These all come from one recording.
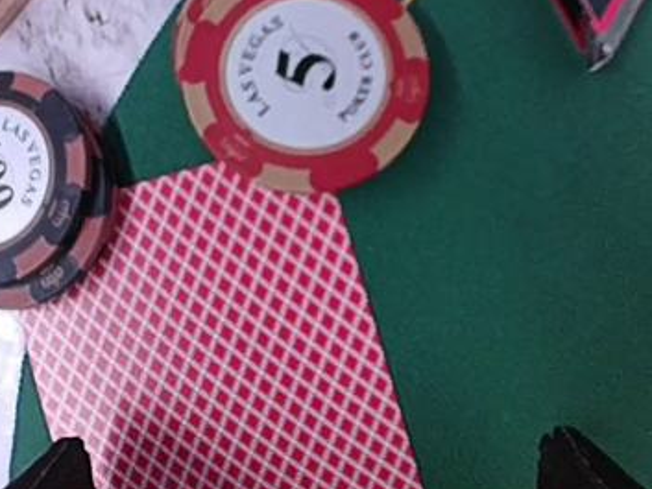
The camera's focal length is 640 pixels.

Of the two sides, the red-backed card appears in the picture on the left.
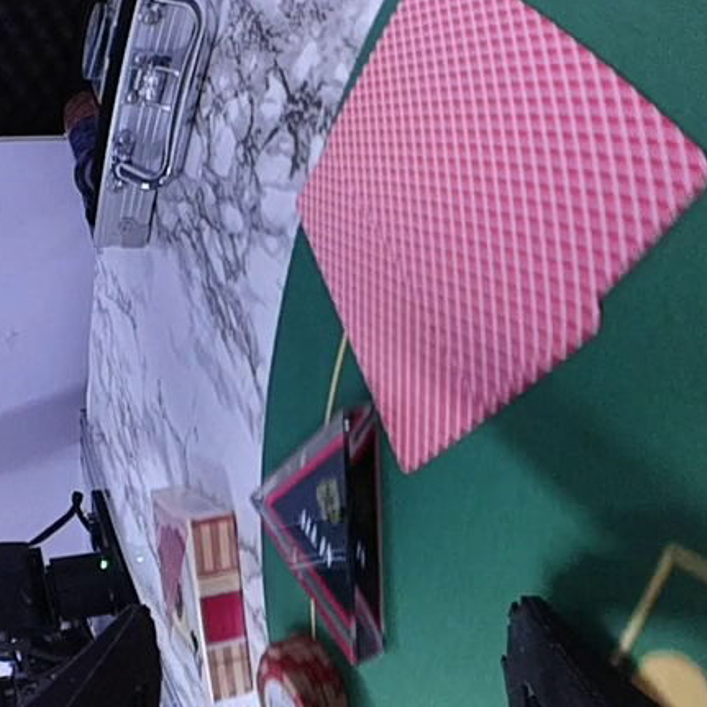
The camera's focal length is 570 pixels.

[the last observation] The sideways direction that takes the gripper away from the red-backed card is left.
